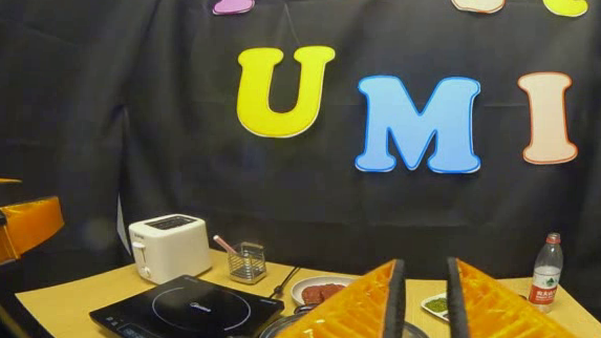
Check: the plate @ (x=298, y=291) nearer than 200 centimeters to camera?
yes
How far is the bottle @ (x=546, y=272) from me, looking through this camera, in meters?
0.534 meters
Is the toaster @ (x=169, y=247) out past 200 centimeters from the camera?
no
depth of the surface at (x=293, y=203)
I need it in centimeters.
103.7 centimeters
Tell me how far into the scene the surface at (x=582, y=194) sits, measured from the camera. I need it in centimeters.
71.0 centimeters
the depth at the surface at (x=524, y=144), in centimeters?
77.6 centimeters
